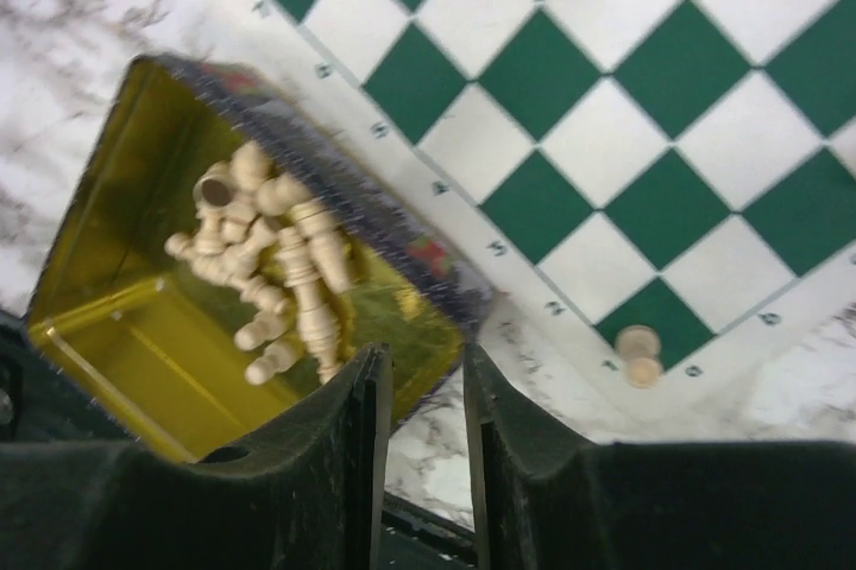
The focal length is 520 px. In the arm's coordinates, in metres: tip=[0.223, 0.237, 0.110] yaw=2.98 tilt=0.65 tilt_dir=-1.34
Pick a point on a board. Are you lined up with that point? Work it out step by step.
Board: at (621, 139)
Going straight down, the gripper lands at: (472, 296)
Gap right in the image ~ 0.052 m
Gap up in the image ~ 0.059 m
Image right, in the arm's axes = (cos(yaw), sin(yaw)) = (cos(2.98), sin(2.98)) = (-0.987, 0.161)
Image up, in the arm's axes = (-sin(yaw), cos(yaw)) = (-0.161, -0.987)
Move = gap right * image right + gap up * image up = 0.052 * (-0.987, 0.161) + 0.059 * (-0.161, -0.987) = (-0.061, -0.050) m
Goal = tip + move = (0.223, 0.237) + (-0.061, -0.050) = (0.162, 0.187) m
Distance to move = sqrt((-0.061)**2 + (-0.050)**2) = 0.079 m
Lined up (within 0.02 m)? 0.079 >= 0.02, so no
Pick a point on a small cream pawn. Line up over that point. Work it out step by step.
Small cream pawn: at (639, 343)
Going straight down, the gripper lands at: (472, 296)
Gap right in the image ~ 0.066 m
Gap up in the image ~ -0.024 m
Image right, in the arm's axes = (cos(yaw), sin(yaw)) = (cos(2.98), sin(2.98)) = (-0.987, 0.161)
Image up, in the arm's axes = (-sin(yaw), cos(yaw)) = (-0.161, -0.987)
Move = gap right * image right + gap up * image up = 0.066 * (-0.987, 0.161) + (-0.024) * (-0.161, -0.987) = (-0.061, 0.034) m
Goal = tip + move = (0.223, 0.237) + (-0.061, 0.034) = (0.162, 0.271) m
Distance to move = sqrt((-0.061)**2 + 0.034**2) = 0.070 m
Lined up before the move (within 0.02 m)? 0.070 >= 0.02, so no
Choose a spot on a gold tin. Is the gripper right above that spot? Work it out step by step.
Gold tin: at (134, 325)
Going straight down, the gripper lands at: (472, 296)
Gap right in the image ~ -0.210 m
Gap up in the image ~ -0.042 m
Image right, in the arm's axes = (cos(yaw), sin(yaw)) = (cos(2.98), sin(2.98)) = (-0.987, 0.161)
Image up, in the arm's axes = (-sin(yaw), cos(yaw)) = (-0.161, -0.987)
Move = gap right * image right + gap up * image up = -0.210 * (-0.987, 0.161) + (-0.042) * (-0.161, -0.987) = (0.214, 0.008) m
Goal = tip + move = (0.223, 0.237) + (0.214, 0.008) = (0.437, 0.245) m
Distance to move = sqrt(0.214**2 + 0.008**2) = 0.214 m
Lined up (within 0.02 m)? 0.214 >= 0.02, so no
